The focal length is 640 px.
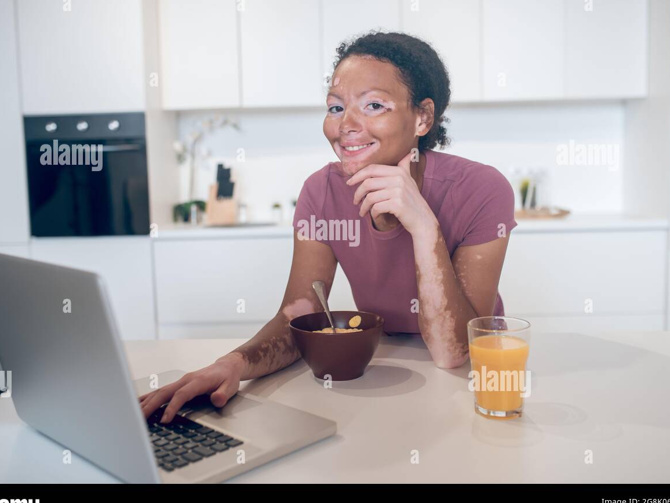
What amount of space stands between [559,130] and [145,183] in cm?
205

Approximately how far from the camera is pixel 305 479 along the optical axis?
0.68 meters

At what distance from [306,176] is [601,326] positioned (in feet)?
5.13

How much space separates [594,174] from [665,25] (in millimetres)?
779

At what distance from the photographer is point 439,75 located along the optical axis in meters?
1.42

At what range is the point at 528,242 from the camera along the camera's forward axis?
9.02 feet

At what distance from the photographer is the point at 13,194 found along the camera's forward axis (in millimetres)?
2751

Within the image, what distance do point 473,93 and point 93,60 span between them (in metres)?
1.68

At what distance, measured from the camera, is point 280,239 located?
9.02 feet

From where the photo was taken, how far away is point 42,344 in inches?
28.0

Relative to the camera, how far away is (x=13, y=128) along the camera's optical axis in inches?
107

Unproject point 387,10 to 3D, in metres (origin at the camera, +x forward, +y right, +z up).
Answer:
(2.86, 0.23, 1.07)

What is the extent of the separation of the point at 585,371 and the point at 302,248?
598mm

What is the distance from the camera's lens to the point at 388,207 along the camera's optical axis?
1.12m

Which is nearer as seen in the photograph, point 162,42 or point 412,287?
point 412,287

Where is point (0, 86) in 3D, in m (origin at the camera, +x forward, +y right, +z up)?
(2.72, -1.43, 0.70)

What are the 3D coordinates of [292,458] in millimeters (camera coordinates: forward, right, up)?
(734, -49, -239)

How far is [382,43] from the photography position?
1.35 m

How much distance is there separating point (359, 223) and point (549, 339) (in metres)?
0.46
